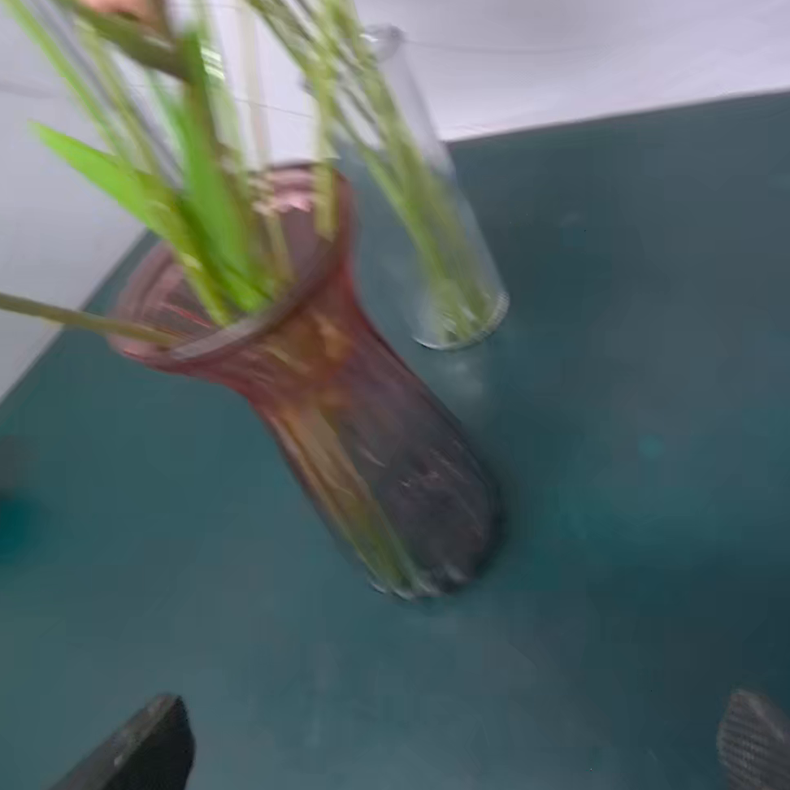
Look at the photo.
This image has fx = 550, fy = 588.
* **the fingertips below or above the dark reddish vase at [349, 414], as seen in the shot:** below
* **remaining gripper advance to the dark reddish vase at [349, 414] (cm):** 15.0
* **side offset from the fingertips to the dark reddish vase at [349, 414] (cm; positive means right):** -4.3
